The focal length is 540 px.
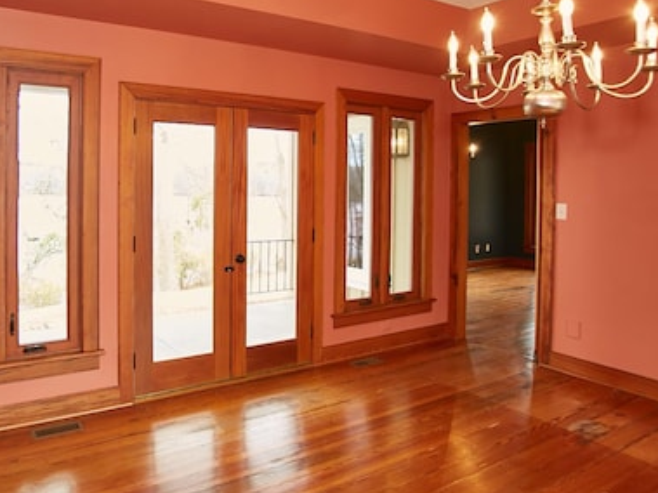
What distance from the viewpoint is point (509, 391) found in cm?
435

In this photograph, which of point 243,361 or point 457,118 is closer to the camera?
point 243,361

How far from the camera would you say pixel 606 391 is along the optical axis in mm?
4487

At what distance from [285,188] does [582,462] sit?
270 cm

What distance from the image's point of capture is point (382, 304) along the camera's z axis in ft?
17.3

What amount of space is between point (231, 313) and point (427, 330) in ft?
7.55

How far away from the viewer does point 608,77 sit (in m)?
4.53

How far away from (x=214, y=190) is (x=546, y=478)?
2750 millimetres

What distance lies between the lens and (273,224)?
441 centimetres

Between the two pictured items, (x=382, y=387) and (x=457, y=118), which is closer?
(x=382, y=387)

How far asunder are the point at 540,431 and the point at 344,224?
2166mm

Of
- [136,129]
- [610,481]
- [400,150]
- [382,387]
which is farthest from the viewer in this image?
[400,150]

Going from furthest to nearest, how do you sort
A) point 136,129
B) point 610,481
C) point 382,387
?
1. point 382,387
2. point 136,129
3. point 610,481

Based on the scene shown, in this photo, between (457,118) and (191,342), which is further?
(457,118)

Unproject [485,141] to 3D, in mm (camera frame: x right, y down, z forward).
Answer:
(2959, -2052, 10945)

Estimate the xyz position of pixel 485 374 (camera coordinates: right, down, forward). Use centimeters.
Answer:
(126, 105, 474)

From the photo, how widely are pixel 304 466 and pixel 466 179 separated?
3751 mm

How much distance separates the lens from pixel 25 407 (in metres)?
3.26

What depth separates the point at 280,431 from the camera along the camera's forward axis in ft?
11.2

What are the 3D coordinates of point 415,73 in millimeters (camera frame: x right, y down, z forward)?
(806, -1666, 5315)

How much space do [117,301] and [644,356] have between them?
3.93 meters

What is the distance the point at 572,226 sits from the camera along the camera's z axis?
4884 millimetres

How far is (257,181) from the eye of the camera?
4268 millimetres
